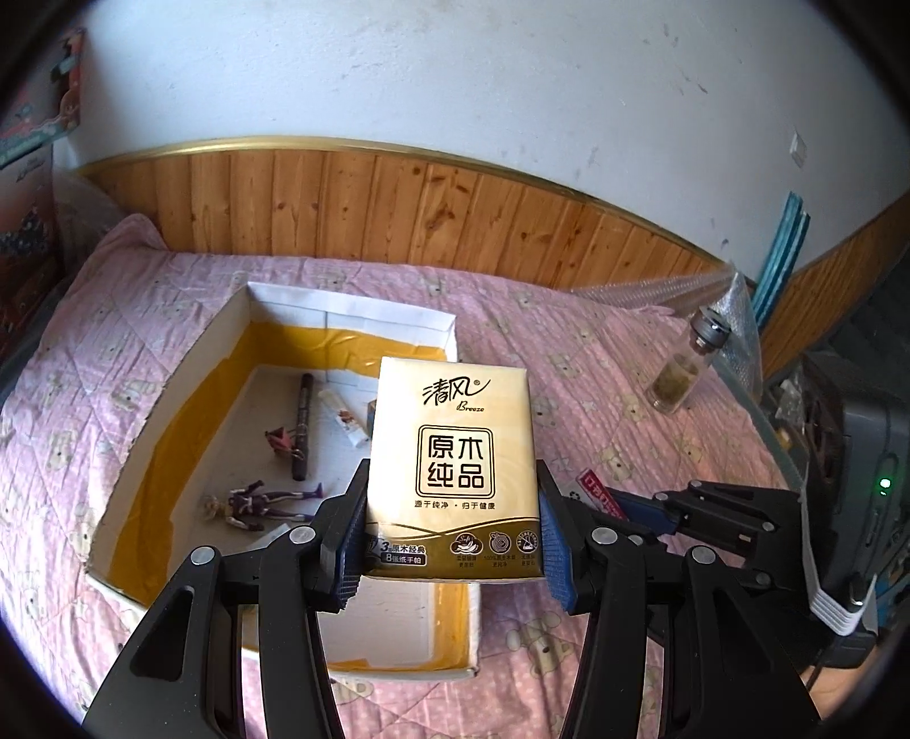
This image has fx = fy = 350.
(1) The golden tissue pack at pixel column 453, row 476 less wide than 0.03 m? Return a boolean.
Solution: false
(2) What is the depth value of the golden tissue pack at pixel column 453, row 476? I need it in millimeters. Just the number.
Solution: 99
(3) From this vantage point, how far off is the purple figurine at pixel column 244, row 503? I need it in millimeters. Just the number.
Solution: 250
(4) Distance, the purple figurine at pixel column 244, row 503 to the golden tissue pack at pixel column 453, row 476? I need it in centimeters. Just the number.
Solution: 25
